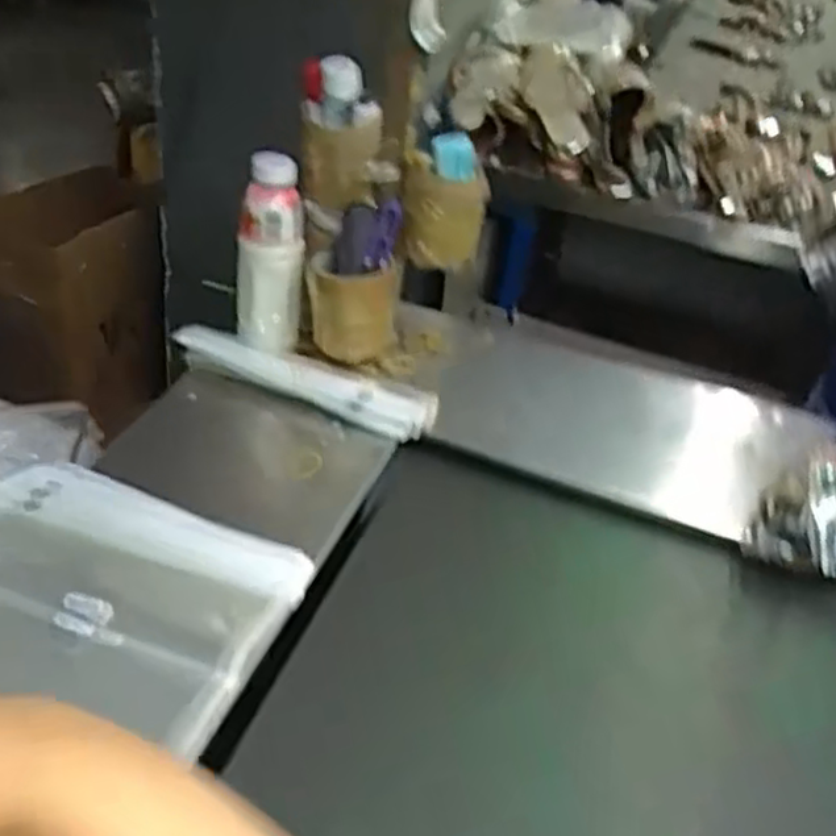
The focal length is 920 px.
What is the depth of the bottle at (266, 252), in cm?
92.5
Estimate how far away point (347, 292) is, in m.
0.876
